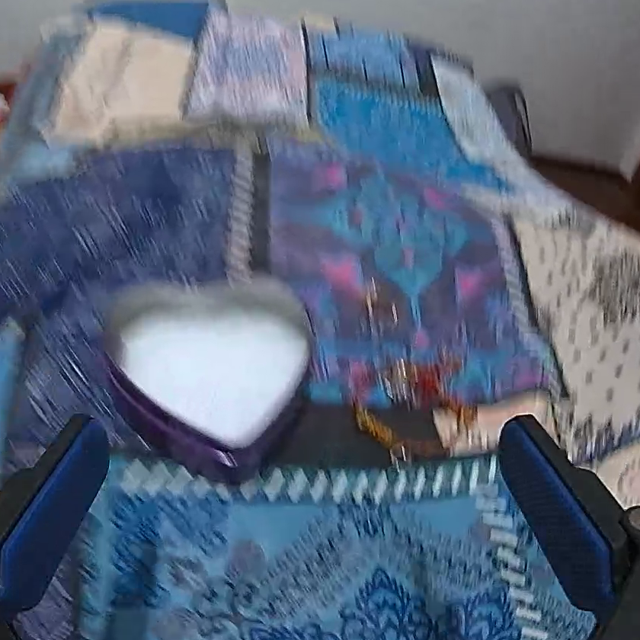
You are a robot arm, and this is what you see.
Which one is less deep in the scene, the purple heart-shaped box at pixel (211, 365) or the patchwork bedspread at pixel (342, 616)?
The patchwork bedspread.
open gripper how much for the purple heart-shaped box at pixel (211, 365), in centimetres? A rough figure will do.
Around 9 centimetres.
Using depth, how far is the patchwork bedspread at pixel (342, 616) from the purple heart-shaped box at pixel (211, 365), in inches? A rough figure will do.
Around 5 inches.
